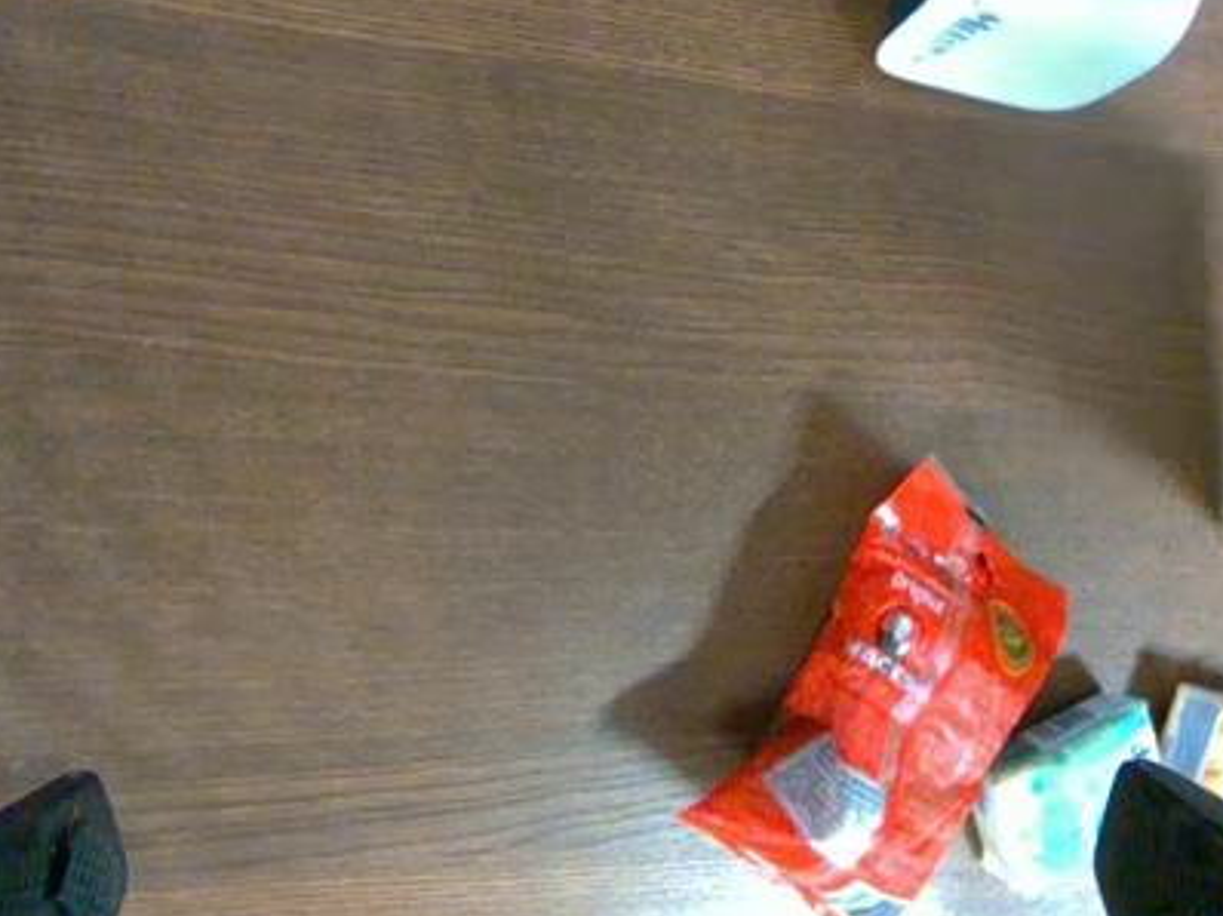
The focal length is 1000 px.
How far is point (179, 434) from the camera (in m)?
0.320
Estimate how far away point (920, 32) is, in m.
0.331
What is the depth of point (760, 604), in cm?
37.3
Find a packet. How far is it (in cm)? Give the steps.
Location: (843, 806)
Opposite edges: (785, 880), (998, 541)
Span in the image = sqrt((998 - 785)^2 + (880 - 541)^2) = 400 px
Real span: about 14.1 cm
Depth = focal length * real span / span in the image = 1000 * 14.1 / 400 = 35.2 cm
